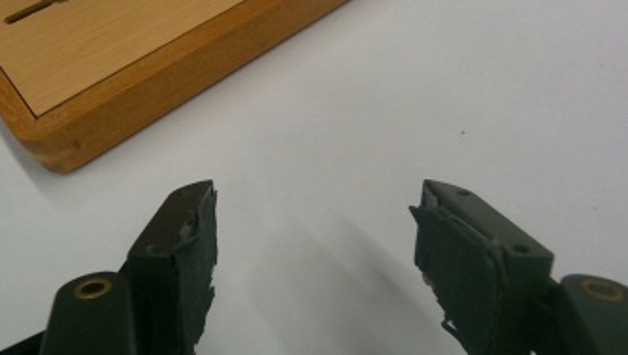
Based on this photo, what's the distance between pixel (x=31, y=267) and pixel (x=413, y=295) in inches? Number only. -> 4.6
How far does pixel (x=364, y=276) sit from pixel (x=423, y=267) in inches? Number only. -> 1.3
Compute the norm of the vector from pixel (x=232, y=236) to pixel (x=125, y=53). Use inches. Number only. -> 2.9
Say the depth of pixel (x=49, y=212). Use inches. Number only. -> 5.1
